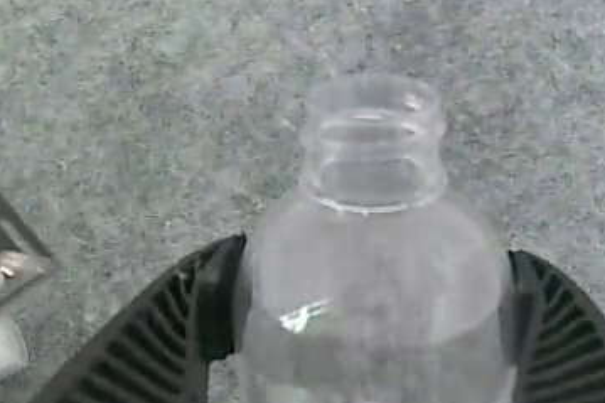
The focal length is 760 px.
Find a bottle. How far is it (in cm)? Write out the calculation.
Position in the image: (374, 363)
Endpoints: (236, 311), (499, 311)
Span in the image = 499 - 236 = 263 px
True span ≈ 4.2 cm
Depth = focal length × true span / span in the image = 760 × 4.2 / 263 = 12.1 cm
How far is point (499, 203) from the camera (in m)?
0.27
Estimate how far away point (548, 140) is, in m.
0.28
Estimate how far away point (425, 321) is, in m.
0.12
